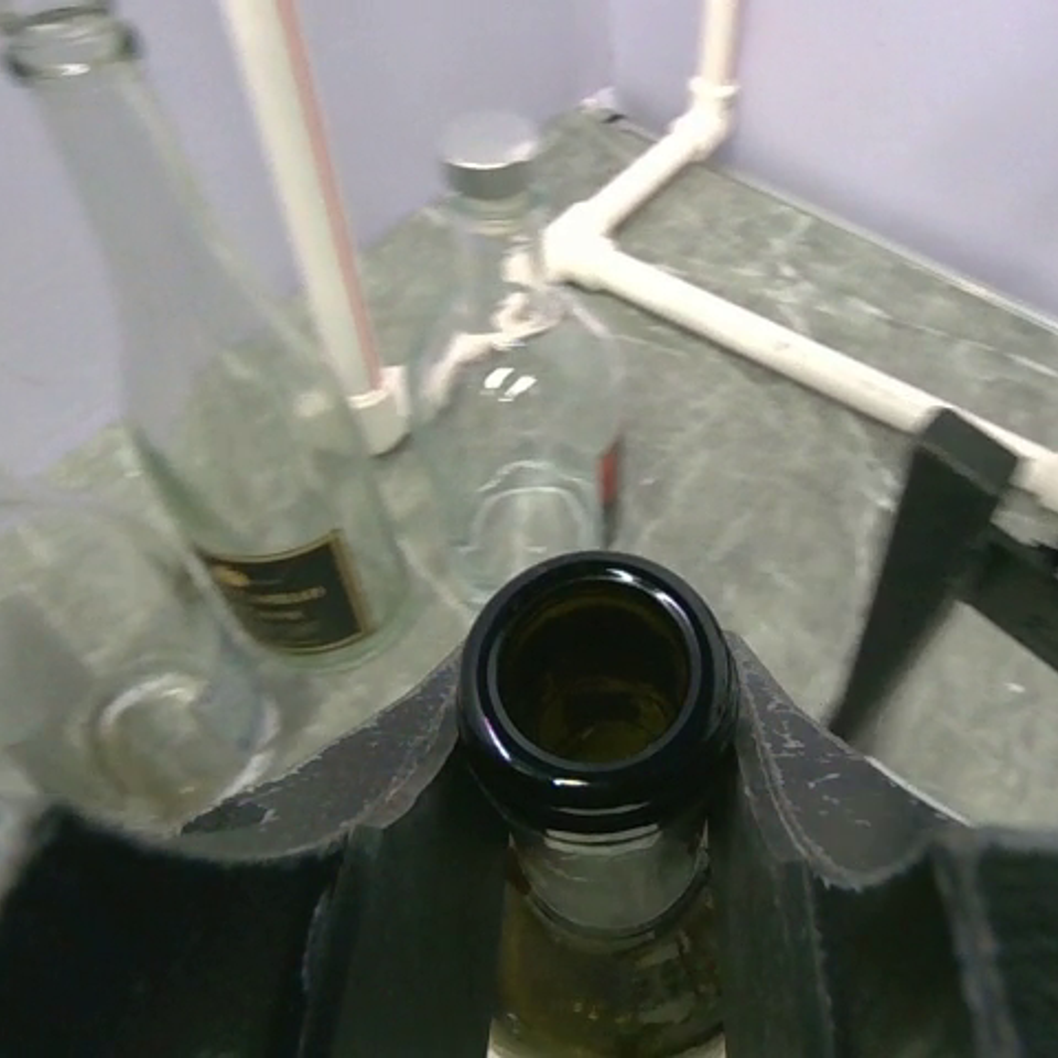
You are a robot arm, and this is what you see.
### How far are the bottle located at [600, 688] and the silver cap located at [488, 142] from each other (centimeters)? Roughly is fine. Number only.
23

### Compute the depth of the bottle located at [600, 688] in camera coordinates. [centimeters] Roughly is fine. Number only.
13

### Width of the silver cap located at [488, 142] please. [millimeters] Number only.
30

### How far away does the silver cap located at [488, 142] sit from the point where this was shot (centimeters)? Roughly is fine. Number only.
31

